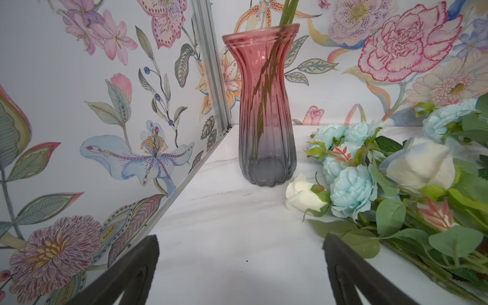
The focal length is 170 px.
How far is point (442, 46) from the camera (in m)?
0.337
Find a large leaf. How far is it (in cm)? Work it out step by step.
Position in the image: (46, 206)
Edges: (43, 195), (53, 216)
Span in pixels = √((53 − 43)² + (216 − 195)²) = 23 px
Physical span ≈ 2.8 cm
Depth = focal length × physical span / span in pixels = 170 × 2.8 / 23 = 20.7 cm
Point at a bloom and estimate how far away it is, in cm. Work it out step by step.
Position in the image: (56, 253)
Edges: (41, 228), (67, 284)
Span in pixels = √((67 − 41)² + (284 − 228)²) = 62 px
Physical span ≈ 8.3 cm
Depth = focal length × physical span / span in pixels = 170 × 8.3 / 62 = 22.8 cm
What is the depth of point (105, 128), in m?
0.265
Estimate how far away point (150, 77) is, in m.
0.325
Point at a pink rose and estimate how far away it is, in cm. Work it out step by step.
Position in the image: (412, 42)
Edges: (398, 15), (424, 71)
Span in pixels = √((424 − 398)² + (71 − 15)²) = 62 px
Physical span ≈ 12.5 cm
Depth = focal length × physical span / span in pixels = 170 × 12.5 / 62 = 34.3 cm
